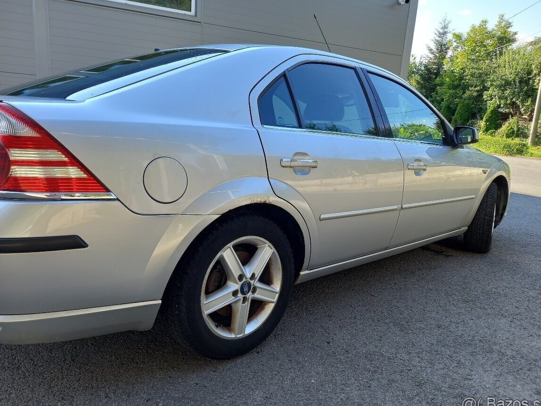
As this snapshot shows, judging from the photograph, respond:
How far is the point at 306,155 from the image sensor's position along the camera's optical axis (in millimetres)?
2243

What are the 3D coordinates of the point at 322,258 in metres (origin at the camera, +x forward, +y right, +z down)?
(2.52, 0.30, 0.33)

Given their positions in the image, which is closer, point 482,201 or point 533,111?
point 482,201

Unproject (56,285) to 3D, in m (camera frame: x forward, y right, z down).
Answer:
(1.52, -0.76, 0.29)

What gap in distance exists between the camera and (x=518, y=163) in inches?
602

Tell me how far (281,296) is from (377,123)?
4.46 feet

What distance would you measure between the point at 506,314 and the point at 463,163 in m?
1.28

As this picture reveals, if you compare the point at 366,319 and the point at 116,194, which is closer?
the point at 116,194

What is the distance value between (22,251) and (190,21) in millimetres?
6270

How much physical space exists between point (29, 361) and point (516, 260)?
407cm

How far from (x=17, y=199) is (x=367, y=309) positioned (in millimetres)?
2160

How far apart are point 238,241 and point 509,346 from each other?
1704 millimetres

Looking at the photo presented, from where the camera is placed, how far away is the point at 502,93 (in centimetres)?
2794

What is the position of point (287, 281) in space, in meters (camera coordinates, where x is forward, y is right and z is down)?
(2.27, 0.09, 0.42)

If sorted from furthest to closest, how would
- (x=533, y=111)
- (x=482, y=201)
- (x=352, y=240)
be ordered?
(x=533, y=111) → (x=482, y=201) → (x=352, y=240)

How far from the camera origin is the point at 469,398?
1955mm

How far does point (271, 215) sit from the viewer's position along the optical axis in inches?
86.2

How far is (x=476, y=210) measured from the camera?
158 inches

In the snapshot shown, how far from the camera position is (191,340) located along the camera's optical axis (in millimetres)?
1905

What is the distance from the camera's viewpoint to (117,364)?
6.71 feet

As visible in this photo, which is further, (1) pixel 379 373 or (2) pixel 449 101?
(2) pixel 449 101

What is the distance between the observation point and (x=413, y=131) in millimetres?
3235

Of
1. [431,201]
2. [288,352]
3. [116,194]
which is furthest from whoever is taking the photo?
[431,201]
